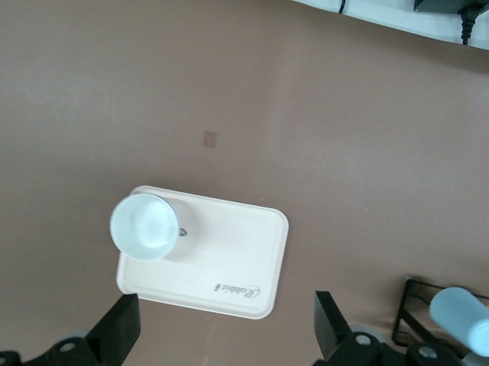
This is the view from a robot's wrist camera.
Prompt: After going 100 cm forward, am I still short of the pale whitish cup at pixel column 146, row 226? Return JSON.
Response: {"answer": false}

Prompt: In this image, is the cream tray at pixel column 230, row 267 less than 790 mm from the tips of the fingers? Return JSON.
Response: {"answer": true}

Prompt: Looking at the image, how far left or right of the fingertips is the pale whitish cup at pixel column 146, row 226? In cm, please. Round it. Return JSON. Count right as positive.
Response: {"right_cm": -18}

